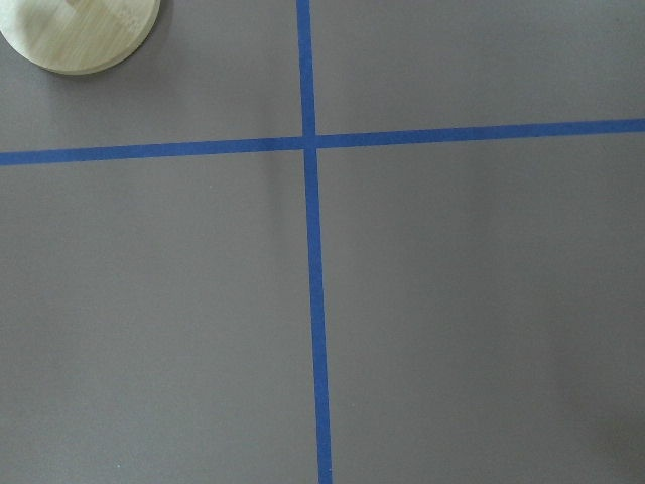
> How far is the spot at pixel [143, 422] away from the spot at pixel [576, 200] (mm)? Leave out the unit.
364
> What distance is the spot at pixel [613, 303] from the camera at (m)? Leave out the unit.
0.346
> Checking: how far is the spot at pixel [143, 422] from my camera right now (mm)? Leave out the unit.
352
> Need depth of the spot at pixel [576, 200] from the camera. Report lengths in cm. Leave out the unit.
34.9
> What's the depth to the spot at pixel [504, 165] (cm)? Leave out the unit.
35.1
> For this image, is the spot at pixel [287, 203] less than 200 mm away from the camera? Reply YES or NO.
NO
